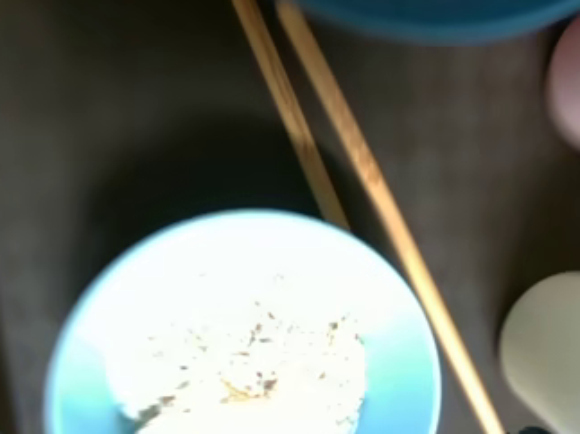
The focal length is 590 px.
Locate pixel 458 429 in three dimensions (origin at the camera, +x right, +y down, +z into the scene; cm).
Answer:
(7.0, 8.8, 24.0)

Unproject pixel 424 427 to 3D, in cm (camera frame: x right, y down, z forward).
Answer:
(4.4, 6.9, 18.8)

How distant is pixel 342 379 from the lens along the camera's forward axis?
0.706 ft

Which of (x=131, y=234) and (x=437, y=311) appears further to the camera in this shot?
(x=437, y=311)

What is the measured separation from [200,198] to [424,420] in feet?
0.357

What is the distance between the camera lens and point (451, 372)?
237mm

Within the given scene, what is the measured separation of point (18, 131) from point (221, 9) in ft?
0.271

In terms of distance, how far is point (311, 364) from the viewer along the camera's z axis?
216 mm

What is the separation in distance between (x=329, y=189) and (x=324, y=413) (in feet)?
0.274

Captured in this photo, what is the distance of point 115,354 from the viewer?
8.11 inches

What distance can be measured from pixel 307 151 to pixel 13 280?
0.379 ft

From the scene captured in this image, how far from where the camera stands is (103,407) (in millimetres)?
200

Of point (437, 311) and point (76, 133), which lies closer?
point (76, 133)

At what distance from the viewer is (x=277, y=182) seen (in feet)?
0.712

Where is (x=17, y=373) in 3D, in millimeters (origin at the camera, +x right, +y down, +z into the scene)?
(-100, 57, 203)

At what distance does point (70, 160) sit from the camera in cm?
20.2

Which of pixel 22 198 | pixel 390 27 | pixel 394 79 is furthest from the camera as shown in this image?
pixel 394 79

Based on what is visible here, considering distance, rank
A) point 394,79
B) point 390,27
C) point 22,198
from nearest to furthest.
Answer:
point 390,27, point 22,198, point 394,79

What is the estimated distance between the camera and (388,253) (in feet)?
0.747

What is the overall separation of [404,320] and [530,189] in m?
0.087

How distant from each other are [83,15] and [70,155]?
1.88 inches

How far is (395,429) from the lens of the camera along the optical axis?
19.9 cm
